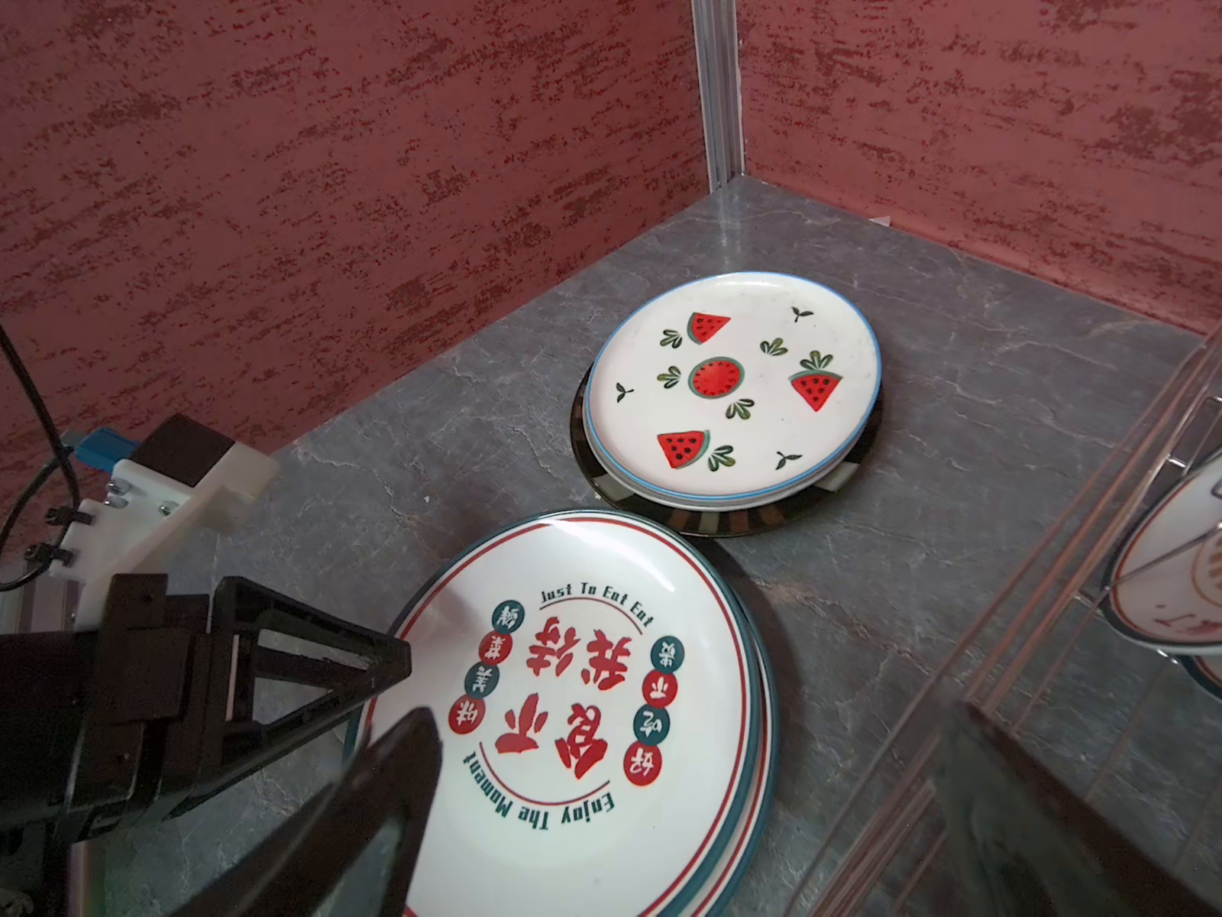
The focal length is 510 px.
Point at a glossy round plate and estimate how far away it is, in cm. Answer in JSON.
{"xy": [732, 380], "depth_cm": 37.4}
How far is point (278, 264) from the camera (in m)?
0.43
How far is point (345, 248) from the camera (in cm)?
45.9
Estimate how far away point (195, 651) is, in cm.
18.4
